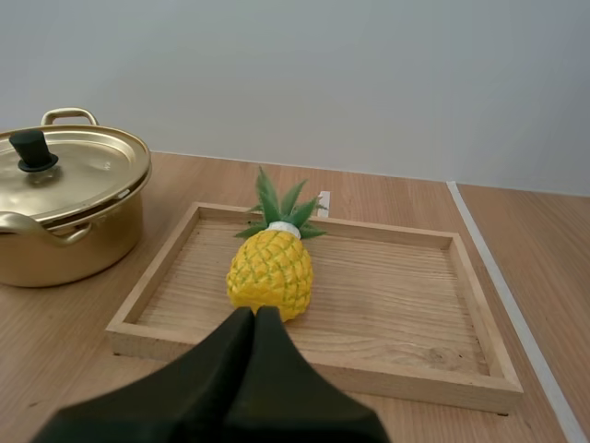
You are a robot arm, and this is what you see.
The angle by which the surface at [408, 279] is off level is 1°.
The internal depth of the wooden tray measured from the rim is 16 millimeters.
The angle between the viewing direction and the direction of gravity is 55°.
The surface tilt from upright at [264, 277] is 49°.
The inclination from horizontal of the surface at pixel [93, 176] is 7°.
